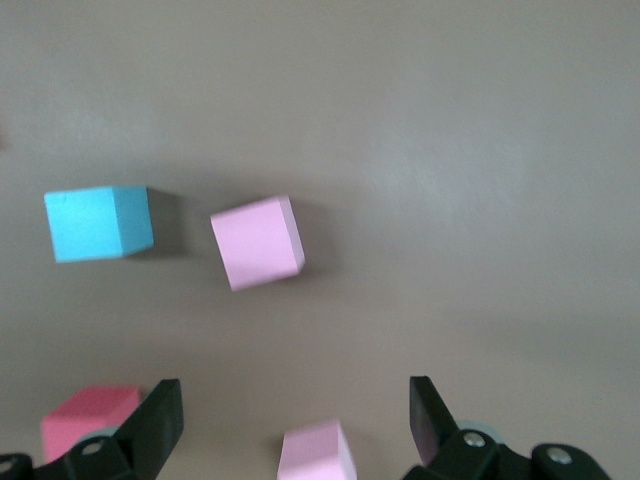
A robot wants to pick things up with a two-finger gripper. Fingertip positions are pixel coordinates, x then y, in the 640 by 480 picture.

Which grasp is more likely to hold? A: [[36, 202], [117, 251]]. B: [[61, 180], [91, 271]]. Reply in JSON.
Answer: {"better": "B", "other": "finger_hits_object"}

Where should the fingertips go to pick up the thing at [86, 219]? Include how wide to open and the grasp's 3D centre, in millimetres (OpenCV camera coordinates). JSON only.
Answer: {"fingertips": [[96, 183], [106, 261]], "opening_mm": 71, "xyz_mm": [-201, -17, 350]}

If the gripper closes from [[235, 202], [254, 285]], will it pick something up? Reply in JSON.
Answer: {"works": true}

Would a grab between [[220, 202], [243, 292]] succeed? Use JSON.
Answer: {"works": true}

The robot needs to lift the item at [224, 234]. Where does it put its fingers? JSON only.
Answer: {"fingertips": [[219, 259], [308, 221]]}

